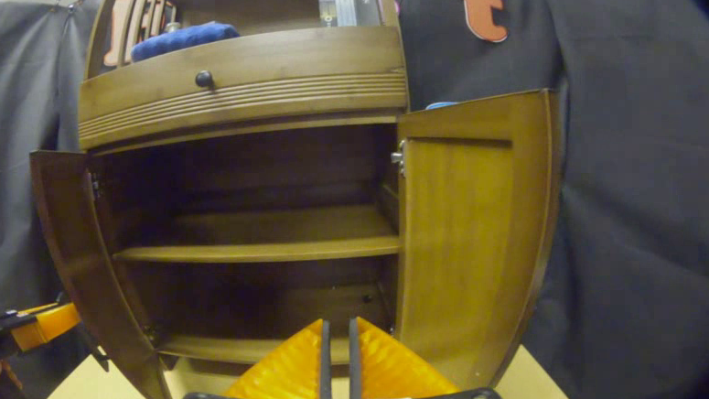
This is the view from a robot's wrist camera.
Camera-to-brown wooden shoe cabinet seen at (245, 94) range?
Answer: around 34.6 cm
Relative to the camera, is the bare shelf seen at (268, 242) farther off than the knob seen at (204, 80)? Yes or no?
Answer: yes
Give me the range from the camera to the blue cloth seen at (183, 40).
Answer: around 33.6 cm
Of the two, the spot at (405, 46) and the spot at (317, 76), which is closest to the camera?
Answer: the spot at (317, 76)
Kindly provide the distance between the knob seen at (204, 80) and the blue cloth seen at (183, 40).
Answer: around 12.3 cm
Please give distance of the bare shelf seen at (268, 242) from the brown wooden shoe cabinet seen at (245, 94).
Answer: around 27.4 cm
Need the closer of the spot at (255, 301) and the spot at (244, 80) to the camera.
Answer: the spot at (244, 80)
